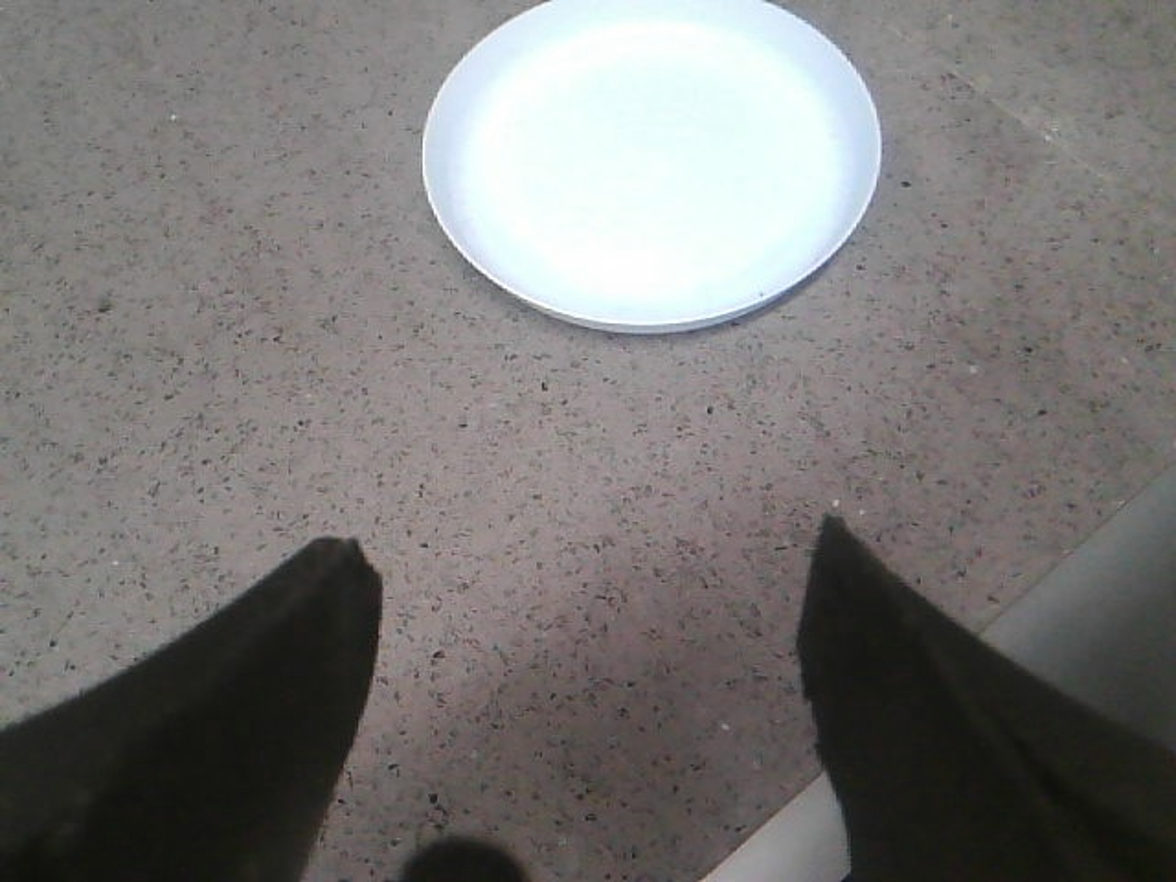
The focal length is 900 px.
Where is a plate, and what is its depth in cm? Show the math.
Location: (647, 166)
Edge pixels: (423, 166), (879, 166)
Span in the image = 879 − 423 = 456 px
Physical span ≈ 18.0 cm
Distance = focal length × physical span / span in the image = 900 × 18.0 / 456 = 35.5 cm
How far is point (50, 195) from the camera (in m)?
0.395
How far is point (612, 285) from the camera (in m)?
0.349
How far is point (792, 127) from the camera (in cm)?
38.2
